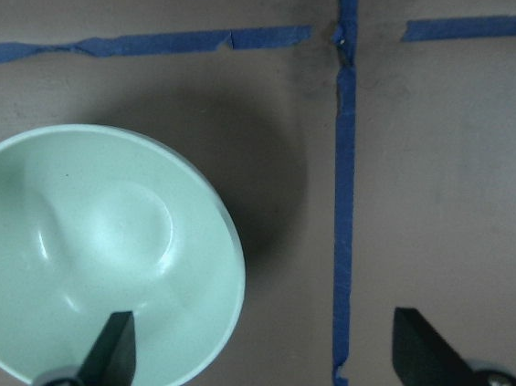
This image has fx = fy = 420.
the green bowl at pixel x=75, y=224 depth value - 234 millimetres
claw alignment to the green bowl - 98 millimetres left / 20 millimetres up
